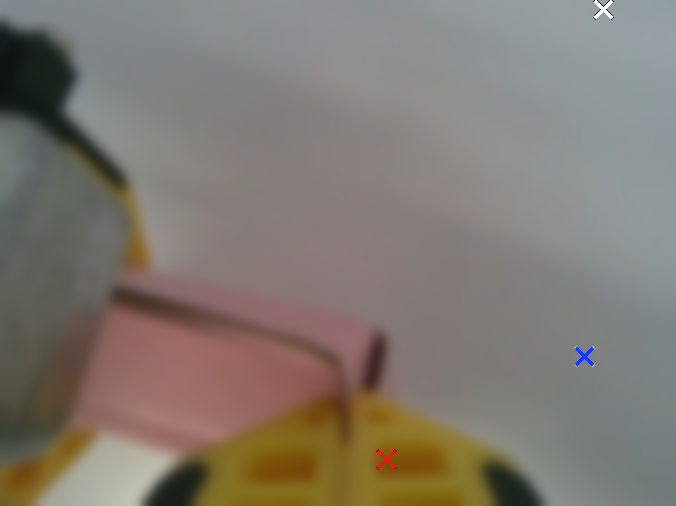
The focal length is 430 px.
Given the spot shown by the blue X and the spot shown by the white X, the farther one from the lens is the spot shown by the white X.
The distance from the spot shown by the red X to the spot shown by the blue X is 15 centimeters.
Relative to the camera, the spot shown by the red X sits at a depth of 7 centimeters.
